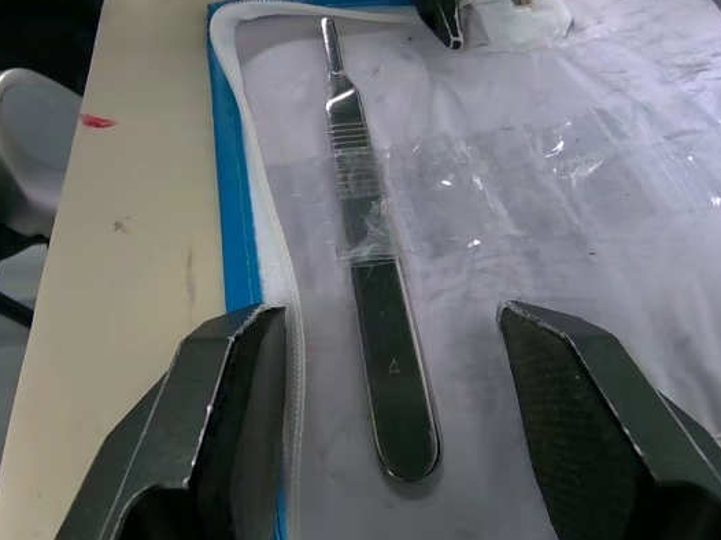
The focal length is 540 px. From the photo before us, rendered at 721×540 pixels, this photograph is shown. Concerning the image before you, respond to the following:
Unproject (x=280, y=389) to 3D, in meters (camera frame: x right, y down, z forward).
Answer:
(-0.014, 0.021, 0.094)

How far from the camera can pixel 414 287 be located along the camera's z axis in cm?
11.2

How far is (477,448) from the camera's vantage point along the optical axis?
94mm

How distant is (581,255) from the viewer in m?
0.118

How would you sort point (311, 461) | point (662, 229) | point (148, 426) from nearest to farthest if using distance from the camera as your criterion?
1. point (148, 426)
2. point (311, 461)
3. point (662, 229)

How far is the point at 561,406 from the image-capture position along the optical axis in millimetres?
74

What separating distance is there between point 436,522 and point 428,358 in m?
0.029

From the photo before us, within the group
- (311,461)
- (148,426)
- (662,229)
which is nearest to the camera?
(148,426)

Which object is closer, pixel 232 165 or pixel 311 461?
pixel 311 461

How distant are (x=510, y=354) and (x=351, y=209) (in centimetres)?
4.7

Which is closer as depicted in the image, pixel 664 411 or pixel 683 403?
pixel 664 411

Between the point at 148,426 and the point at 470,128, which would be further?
the point at 470,128

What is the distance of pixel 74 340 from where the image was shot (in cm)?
10.4

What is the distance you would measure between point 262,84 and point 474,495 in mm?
109

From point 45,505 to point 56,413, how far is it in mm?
16

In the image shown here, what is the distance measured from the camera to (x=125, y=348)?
0.343 ft

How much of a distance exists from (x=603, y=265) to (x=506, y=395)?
0.039m

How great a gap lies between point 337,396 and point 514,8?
12.4cm

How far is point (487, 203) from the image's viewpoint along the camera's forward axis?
0.123 meters

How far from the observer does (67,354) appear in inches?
4.04

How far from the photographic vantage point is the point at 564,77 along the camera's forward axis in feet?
0.474

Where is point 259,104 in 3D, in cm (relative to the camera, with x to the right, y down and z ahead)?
(-2.5, -4.2, 13.5)

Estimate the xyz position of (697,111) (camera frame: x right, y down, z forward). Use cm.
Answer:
(8.3, -3.9, 13.6)
